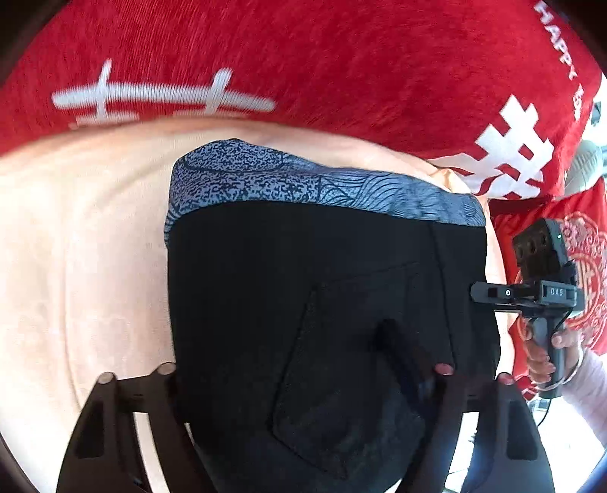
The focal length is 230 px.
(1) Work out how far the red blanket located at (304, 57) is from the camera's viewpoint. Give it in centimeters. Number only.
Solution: 10
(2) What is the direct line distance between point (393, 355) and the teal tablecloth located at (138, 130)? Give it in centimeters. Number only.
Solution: teal tablecloth not found
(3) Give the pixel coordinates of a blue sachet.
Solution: not in view
